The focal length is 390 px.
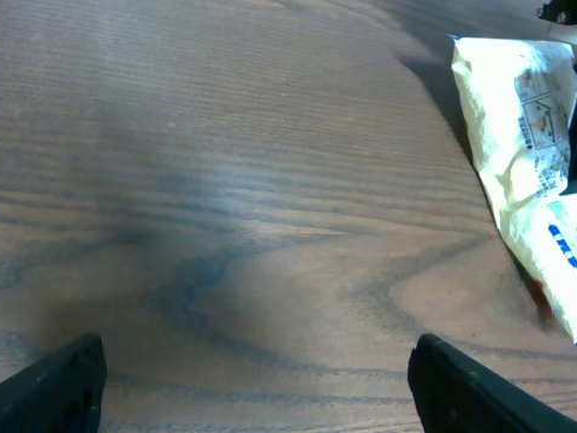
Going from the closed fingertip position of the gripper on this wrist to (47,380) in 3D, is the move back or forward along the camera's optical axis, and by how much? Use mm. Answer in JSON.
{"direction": "back", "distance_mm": 25}

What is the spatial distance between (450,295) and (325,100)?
14.7 centimetres

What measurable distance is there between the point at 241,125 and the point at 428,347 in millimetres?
178

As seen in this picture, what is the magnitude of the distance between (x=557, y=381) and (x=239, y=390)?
196 mm

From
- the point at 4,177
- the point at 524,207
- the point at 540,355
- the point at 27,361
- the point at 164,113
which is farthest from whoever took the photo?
the point at 524,207

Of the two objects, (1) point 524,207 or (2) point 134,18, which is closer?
(2) point 134,18

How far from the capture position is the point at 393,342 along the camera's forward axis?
216mm

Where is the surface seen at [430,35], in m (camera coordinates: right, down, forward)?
(0.120, -0.154, 0.342)

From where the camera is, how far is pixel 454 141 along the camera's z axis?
0.980 feet

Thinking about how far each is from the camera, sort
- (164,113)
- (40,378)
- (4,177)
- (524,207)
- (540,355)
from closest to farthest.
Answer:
(40,378) → (4,177) → (164,113) → (540,355) → (524,207)

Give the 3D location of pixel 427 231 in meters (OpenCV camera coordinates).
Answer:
(0.087, 0.009, 0.255)

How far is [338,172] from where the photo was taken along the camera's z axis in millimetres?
248

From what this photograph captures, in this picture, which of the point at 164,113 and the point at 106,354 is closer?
the point at 106,354

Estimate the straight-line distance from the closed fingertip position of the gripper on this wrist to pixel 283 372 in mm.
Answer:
102

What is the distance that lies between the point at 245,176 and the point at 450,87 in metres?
0.201

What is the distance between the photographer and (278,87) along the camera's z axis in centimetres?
25.7

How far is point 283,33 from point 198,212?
156mm

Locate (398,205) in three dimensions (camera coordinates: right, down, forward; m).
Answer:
(0.069, -0.007, 0.255)

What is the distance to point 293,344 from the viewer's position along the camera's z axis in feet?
0.640

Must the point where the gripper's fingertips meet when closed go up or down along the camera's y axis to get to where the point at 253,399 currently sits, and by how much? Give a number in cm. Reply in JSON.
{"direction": "down", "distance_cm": 5.0}

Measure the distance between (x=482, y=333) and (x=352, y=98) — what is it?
0.172m

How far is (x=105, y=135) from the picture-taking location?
0.200 m

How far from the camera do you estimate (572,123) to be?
264mm

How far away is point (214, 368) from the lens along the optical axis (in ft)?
0.581

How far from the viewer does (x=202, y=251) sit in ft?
0.644

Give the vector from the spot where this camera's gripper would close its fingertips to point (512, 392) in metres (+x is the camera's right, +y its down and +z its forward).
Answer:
(0.046, -0.005, -0.027)

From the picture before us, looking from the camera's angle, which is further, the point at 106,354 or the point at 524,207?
the point at 524,207
